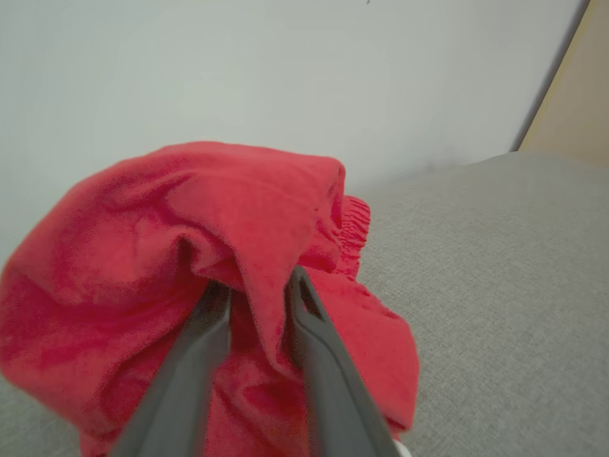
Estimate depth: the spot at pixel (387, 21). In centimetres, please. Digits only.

40

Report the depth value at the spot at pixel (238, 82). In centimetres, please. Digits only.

32

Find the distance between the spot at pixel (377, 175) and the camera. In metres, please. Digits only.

0.55

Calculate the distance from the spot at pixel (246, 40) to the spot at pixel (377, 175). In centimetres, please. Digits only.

32

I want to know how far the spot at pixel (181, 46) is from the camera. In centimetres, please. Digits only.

27

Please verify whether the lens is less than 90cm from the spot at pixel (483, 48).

yes

